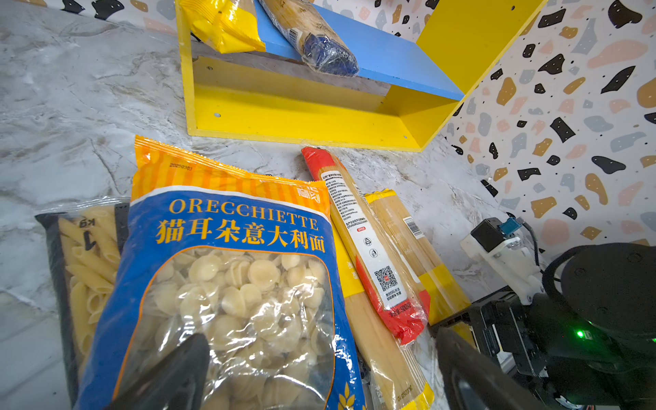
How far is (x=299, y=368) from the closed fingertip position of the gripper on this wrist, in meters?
0.079

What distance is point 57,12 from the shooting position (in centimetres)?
37.7

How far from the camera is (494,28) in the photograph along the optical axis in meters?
0.416

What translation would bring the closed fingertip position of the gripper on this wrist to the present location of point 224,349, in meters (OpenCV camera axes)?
(-0.060, 0.026, 0.048)

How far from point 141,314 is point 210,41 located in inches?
9.30

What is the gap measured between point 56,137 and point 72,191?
0.081m

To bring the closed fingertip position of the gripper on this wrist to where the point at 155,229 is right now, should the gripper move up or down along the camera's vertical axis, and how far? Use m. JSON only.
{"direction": "up", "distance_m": 0.043}

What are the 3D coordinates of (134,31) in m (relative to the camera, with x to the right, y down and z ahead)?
(-0.349, -0.319, 0.424)

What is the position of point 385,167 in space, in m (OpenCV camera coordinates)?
(0.131, -0.097, 0.489)

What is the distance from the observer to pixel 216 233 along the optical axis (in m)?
0.162

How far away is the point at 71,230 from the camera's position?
190 millimetres

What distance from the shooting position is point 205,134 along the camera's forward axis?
1.151ft

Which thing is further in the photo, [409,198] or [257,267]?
[409,198]

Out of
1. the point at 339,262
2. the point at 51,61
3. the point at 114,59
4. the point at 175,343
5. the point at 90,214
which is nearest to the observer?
the point at 175,343

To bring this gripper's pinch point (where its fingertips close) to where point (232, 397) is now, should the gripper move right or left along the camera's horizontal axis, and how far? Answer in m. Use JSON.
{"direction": "left", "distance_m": 0.053}

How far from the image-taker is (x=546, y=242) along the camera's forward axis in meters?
0.574

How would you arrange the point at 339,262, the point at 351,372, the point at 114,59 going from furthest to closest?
the point at 114,59 → the point at 339,262 → the point at 351,372

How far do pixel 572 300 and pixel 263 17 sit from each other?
435mm

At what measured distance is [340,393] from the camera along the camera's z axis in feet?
0.526

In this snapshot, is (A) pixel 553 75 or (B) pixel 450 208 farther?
(A) pixel 553 75

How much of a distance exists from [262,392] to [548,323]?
262mm

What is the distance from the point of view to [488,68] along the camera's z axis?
430 mm

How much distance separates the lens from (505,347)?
234mm

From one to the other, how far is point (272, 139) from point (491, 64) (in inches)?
16.67

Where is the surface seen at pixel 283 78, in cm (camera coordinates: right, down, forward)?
(-8.9, -28.5, 50.7)

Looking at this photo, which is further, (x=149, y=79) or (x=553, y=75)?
(x=553, y=75)

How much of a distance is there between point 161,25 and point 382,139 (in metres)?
0.516
